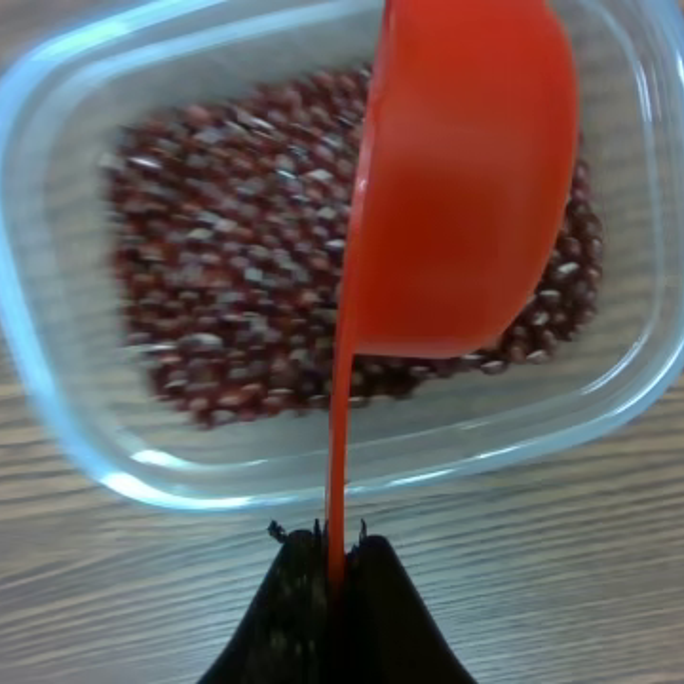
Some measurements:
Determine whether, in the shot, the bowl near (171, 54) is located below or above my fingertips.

above

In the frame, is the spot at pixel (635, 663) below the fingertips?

yes

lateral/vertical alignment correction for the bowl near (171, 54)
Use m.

0.058 metres to the left / 0.073 metres up

